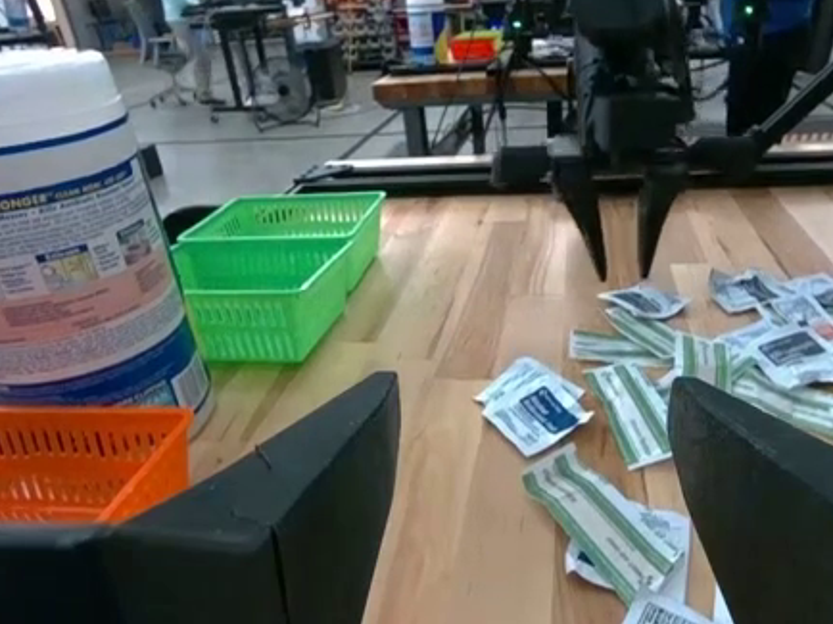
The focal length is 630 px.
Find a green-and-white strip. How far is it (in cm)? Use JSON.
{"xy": [632, 557], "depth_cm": 27.4}
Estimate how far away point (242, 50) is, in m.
4.400
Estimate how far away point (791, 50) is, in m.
1.819
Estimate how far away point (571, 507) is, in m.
0.300
